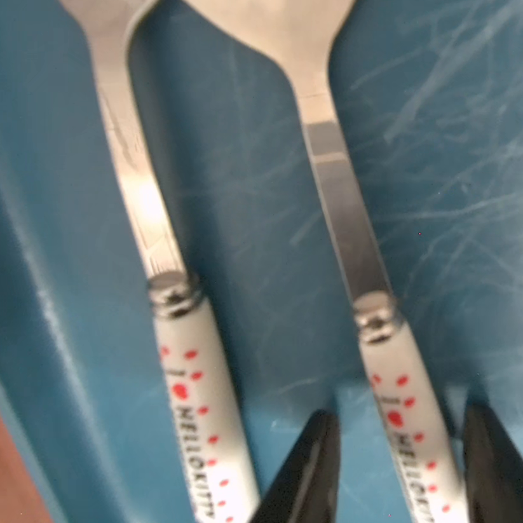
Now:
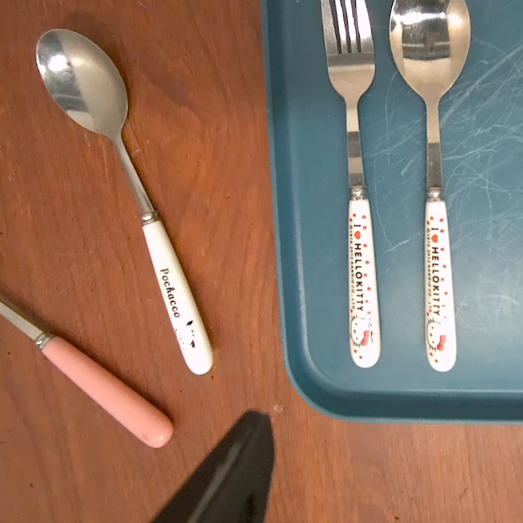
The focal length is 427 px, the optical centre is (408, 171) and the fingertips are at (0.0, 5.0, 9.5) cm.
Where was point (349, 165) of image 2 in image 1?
[134, 224]
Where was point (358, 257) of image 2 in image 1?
[193, 438]
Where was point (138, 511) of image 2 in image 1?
out of view
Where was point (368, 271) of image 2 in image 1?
[231, 473]
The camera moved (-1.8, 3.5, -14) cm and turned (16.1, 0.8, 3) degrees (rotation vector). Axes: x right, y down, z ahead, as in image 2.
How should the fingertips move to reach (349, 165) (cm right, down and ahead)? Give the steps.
In image 1: (134, 224)
Lens distortion: small
Corrected for the turn = (134, 224) rotated by (-16.1, -0.8, -3) degrees = (108, 371)
Shift in x = 108 - 349 = -241 px
Pixels from centre = 108 - 408 = -300 px
Depth = (focal length * move right - pixels from centre * move ahead) / shift = (427 * (-1.8) - (-300) * (-14)) / (-241) = (-768.6 - 4200) / (-241) = -4968.6 / (-241) = 20.6 cm
Right of the camera = (x - centre x) * depth / focal length = (349 - 408) * 20.6 / 427 = -2.8 cm
Down from the camera = (y - centre y) * depth / focal length = (165 - 171) * 20.6 / 427 = -0.3 cm
Offset = (right, down, depth) - fingertips = (-2.8, -0.3, 20.6) - (0.0, 5.0, 9.5) = (-2.8, -5.3, 11.1) cm
Would closing now pinch that exact spot? no
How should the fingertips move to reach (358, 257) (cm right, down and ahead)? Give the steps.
In image 1: (193, 438)
Lens distortion: small
Corrected for the turn = (193, 438) rotated by (-16.1, -0.8, -3) degrees = (147, 667)
Shift in y = 667 - 257 = 410 px
Pixels from centre = 667 - 171 = 496 px
Depth = (focal length * move down - pixels from centre * move ahead) / shift = (427 * 3.5 - 496 * (-14)) / 410 = (1494.5 - (-6944)) / 410 = 8438.5 / 410 = 20.6 cm
Right of the camera ~ -2.4 cm
Down from the camera ~ 3.8 cm
Offset = (right, down, depth) - fingertips = (-2.4, 3.8, 20.6) - (0.0, 5.0, 9.5) = (-2.4, -1.2, 11.1) cm
Would closing now pinch that exact spot? no
